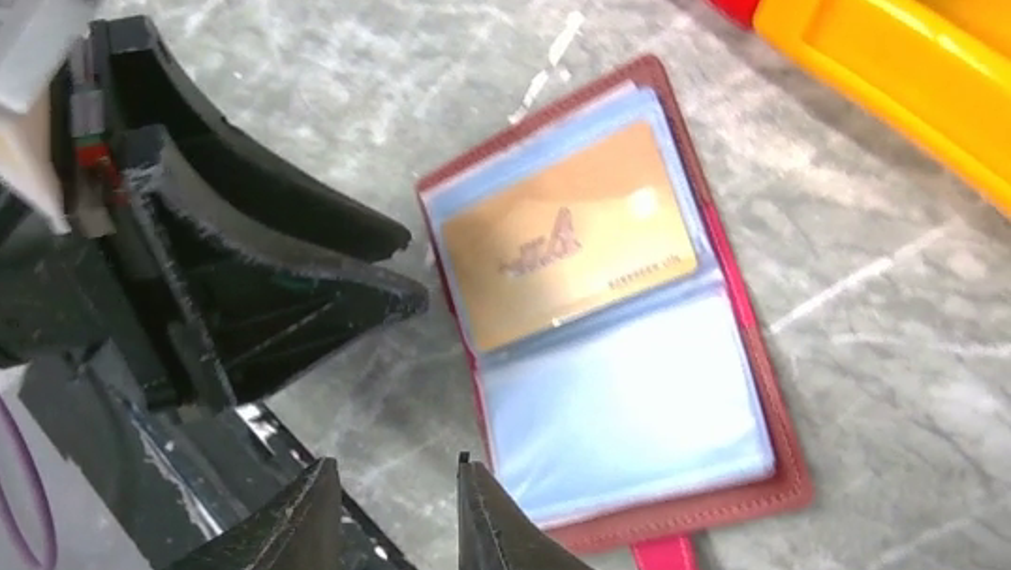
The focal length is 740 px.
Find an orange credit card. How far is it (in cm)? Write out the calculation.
Location: (587, 232)
Edge pixels: (455, 278), (673, 194)
Span in the image = √((673 − 455)² + (278 − 194)²) = 234 px
Physical span ≈ 8.4 cm
Depth = focal length × physical span / span in the image = 740 × 8.4 / 234 = 26.6 cm
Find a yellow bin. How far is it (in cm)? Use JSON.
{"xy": [901, 19], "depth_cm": 17.6}
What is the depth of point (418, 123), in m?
0.307
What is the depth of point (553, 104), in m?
0.272
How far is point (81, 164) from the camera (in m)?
0.181
